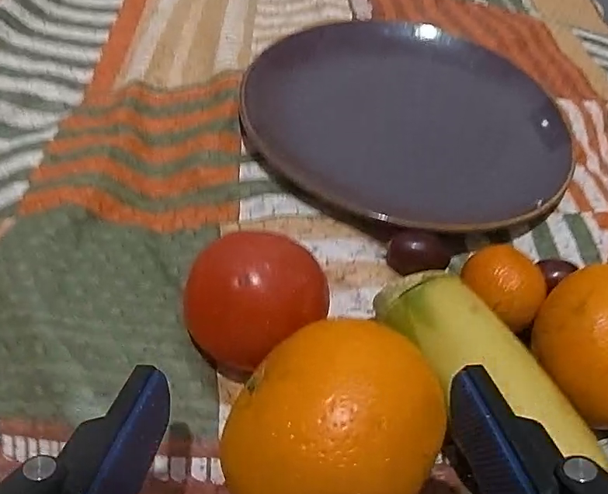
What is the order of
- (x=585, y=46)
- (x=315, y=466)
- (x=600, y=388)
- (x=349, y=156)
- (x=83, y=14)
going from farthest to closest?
(x=585, y=46) > (x=83, y=14) > (x=349, y=156) > (x=600, y=388) > (x=315, y=466)

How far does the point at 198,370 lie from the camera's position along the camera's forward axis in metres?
0.165

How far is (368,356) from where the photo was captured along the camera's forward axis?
0.116 metres

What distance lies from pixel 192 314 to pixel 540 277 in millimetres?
133

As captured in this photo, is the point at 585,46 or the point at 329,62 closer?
the point at 329,62

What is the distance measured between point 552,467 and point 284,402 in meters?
0.064

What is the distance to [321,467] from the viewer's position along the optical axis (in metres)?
0.102

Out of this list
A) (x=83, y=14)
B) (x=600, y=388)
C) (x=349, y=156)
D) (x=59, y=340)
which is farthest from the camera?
(x=83, y=14)

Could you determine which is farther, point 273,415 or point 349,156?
point 349,156

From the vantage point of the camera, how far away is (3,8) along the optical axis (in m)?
0.273

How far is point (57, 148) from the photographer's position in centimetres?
23.6

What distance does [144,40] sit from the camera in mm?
317

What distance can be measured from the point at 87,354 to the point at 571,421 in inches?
6.47

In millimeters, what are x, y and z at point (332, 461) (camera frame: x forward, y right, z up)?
(102, 6, -49)

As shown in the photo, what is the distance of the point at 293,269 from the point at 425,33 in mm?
238

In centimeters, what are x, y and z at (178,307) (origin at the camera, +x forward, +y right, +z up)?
(18.2, -4.9, -2.3)

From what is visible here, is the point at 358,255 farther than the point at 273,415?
Yes

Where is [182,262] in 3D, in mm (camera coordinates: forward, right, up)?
(199, -52, -6)

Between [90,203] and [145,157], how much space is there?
4.9cm

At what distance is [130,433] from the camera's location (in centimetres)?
8.2

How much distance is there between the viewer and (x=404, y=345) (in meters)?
0.124

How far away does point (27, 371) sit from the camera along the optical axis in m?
0.150

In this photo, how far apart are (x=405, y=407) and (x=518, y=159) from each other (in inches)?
7.46
